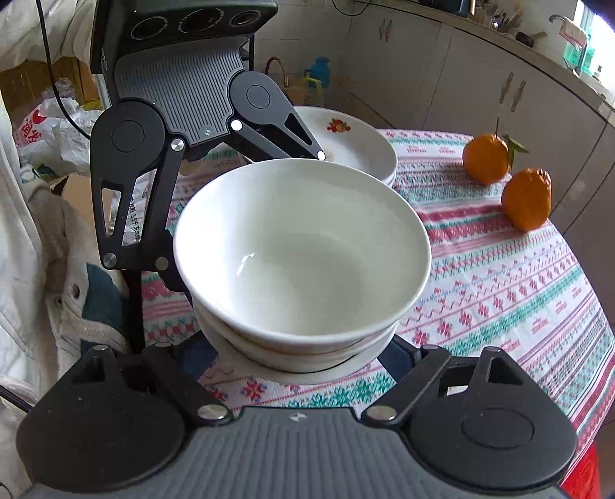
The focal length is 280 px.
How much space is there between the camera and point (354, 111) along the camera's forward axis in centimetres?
169.3

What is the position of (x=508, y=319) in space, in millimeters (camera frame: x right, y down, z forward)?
(224, 60, 241)

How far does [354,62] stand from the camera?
59.55 inches

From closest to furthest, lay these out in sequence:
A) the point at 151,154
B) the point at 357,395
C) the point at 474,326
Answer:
the point at 151,154, the point at 357,395, the point at 474,326

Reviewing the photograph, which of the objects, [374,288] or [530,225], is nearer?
[374,288]

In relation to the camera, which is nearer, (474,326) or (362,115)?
(474,326)

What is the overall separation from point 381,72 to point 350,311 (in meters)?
1.699

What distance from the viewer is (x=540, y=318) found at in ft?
0.800

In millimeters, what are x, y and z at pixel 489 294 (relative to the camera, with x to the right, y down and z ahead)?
(207, 33, 258)

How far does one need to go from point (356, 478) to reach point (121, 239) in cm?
13.8

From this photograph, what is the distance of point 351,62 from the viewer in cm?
153.8

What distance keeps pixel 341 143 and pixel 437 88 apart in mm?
1093

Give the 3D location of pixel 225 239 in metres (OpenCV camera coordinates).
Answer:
(-0.037, -0.012, 0.141)

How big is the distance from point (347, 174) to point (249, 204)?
0.054m

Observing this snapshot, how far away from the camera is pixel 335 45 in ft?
4.836

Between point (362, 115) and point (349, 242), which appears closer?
point (349, 242)

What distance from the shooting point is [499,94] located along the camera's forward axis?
2.440 feet

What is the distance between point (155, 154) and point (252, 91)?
3.04 inches

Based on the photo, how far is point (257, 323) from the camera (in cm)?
13.0

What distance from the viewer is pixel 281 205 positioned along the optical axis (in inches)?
6.07

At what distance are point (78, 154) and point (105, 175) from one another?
0.799 m

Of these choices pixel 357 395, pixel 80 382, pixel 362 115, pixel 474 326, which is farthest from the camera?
pixel 362 115

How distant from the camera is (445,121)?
1.063 metres
